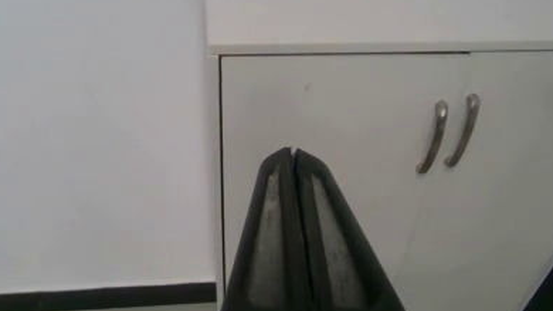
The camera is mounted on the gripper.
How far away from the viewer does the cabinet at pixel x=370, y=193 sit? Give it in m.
The cabinet at pixel x=370, y=193 sits about 0.526 m away.

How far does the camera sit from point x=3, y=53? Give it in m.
It's roughly 0.643 m from the lens.

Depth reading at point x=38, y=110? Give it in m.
Approximately 0.702 m.

